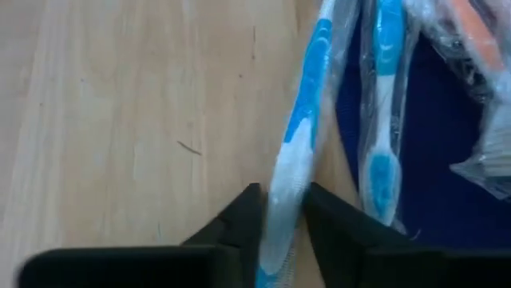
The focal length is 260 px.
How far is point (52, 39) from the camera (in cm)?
13.4
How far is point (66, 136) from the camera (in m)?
0.12
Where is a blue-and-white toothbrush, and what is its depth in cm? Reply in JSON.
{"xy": [290, 184], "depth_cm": 9.5}
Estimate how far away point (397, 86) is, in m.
0.10
